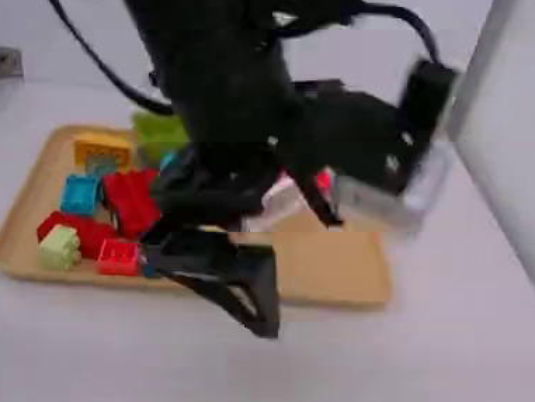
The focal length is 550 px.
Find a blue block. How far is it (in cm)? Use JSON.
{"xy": [80, 189], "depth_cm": 55.6}
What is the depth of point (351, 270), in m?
0.577
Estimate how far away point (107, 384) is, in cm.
42.5
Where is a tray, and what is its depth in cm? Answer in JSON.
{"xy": [337, 269], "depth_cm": 57.5}
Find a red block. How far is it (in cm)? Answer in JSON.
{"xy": [118, 259], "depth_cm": 49.2}
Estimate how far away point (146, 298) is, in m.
0.497
